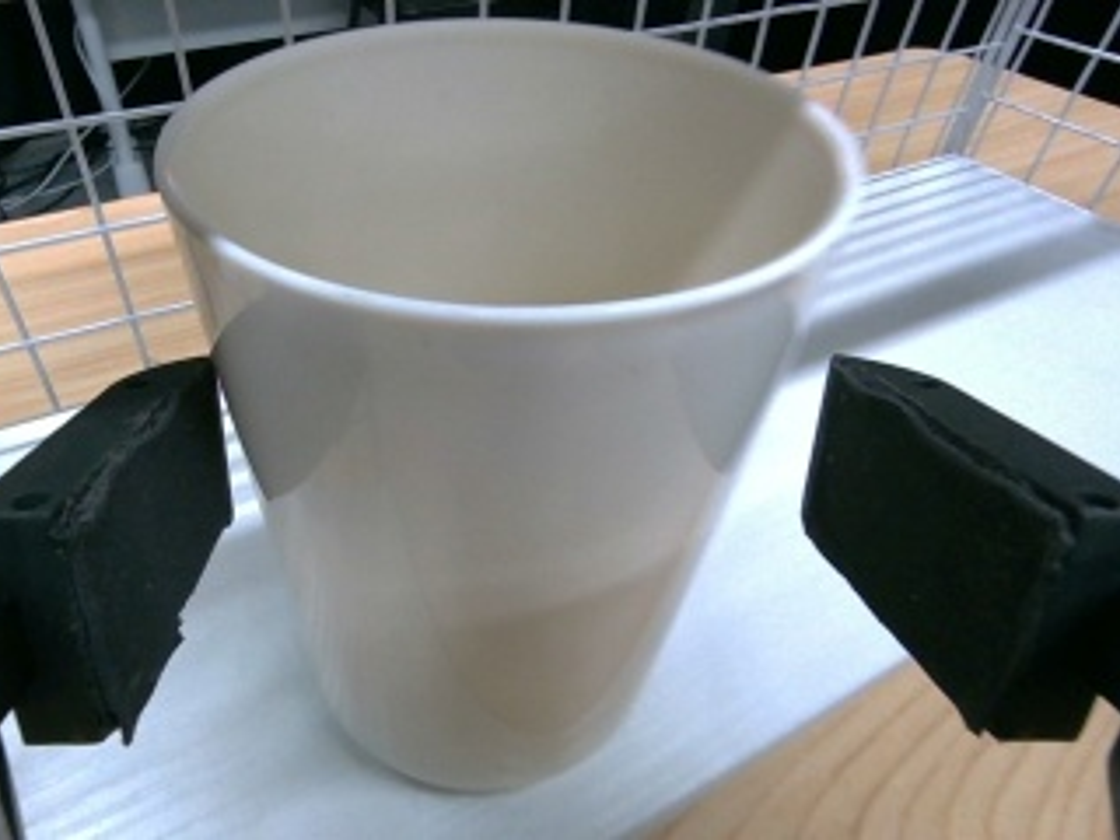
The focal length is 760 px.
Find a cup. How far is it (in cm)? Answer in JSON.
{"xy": [495, 421], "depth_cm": 6.4}
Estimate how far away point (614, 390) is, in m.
0.06
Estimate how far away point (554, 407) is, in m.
0.06
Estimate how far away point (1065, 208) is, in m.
0.29
